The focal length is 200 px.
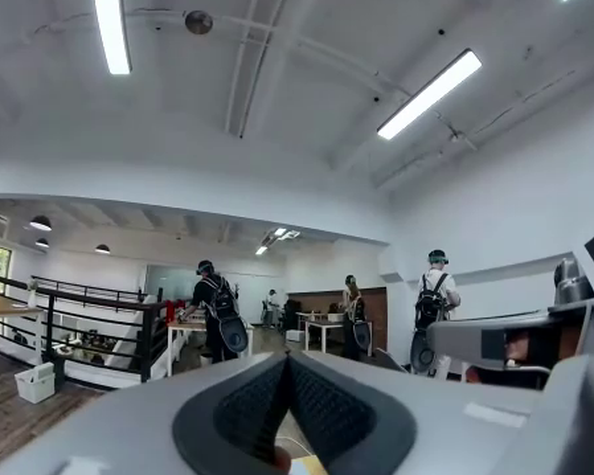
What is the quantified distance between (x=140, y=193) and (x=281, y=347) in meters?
4.42

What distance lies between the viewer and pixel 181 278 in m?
6.30

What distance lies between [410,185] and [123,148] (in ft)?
15.16

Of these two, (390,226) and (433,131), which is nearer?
(433,131)

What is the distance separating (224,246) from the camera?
6.39m

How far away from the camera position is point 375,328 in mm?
3800

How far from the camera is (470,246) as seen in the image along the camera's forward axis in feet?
7.61

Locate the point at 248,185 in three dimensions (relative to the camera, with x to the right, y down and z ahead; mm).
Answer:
(-669, -719, 2679)

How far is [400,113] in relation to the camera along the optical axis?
5.699 feet

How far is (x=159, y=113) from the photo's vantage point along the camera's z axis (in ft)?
7.82

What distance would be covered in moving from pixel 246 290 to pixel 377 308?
4.09 metres

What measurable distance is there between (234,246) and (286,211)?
423.4 cm

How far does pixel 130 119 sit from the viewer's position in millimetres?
2178

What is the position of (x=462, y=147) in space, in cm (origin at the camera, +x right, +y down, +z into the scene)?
(249.1, -139.9, 244.0)

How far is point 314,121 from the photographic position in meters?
2.71

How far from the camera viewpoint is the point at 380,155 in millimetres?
3154

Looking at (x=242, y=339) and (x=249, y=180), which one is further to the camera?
(x=249, y=180)

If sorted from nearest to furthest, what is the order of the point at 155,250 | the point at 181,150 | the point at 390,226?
the point at 181,150, the point at 390,226, the point at 155,250

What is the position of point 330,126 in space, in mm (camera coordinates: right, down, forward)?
(496, -1652, 2778)

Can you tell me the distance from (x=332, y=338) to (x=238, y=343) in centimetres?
374.2

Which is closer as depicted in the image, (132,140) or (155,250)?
(132,140)

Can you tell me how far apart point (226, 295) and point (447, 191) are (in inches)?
140.95

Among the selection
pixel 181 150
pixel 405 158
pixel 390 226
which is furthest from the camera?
pixel 390 226
